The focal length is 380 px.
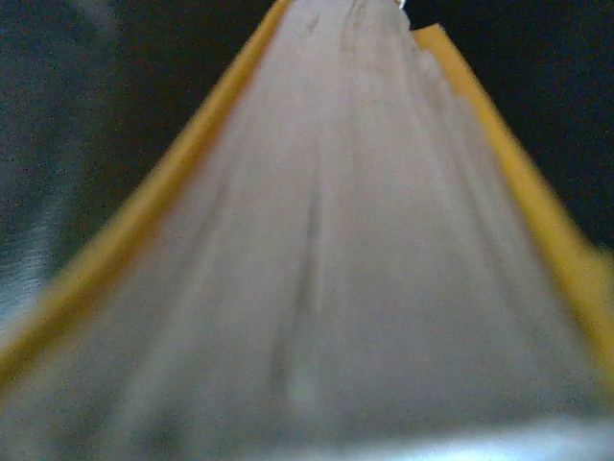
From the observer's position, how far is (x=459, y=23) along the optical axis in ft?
0.49
